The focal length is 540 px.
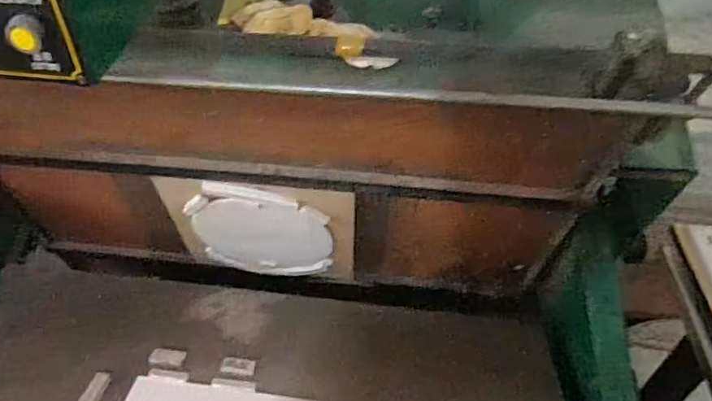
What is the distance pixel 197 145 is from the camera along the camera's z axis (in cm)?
78.3

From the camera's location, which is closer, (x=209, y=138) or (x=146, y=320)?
(x=209, y=138)

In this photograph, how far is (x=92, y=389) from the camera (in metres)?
0.727

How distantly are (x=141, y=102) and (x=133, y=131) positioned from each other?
1.85 inches

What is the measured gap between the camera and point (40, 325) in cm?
84.2

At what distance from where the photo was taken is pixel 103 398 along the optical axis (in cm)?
71.6

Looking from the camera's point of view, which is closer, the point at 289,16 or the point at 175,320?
the point at 289,16

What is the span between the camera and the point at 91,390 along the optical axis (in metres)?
0.723

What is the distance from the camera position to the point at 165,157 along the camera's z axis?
0.789m

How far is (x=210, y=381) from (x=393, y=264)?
41.3 cm

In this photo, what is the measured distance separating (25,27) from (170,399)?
53.7 centimetres

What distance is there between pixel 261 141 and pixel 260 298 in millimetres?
291

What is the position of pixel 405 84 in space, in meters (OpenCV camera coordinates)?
(0.059, -0.141, 0.667)

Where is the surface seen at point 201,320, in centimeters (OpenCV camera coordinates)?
(-25.4, 19.6, 87.5)

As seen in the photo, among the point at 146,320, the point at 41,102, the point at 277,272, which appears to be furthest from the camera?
the point at 277,272

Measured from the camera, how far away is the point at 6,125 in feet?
2.448

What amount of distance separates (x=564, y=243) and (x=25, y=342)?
33.40 inches

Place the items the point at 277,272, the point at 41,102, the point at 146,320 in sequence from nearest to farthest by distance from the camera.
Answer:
the point at 41,102 < the point at 146,320 < the point at 277,272

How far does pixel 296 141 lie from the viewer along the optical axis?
2.531 ft

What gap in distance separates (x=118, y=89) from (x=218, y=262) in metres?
0.402

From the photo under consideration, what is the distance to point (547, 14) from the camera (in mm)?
921

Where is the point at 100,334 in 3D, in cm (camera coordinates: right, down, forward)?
(-40.3, 21.1, 82.4)

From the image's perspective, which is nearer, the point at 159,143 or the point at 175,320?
the point at 159,143
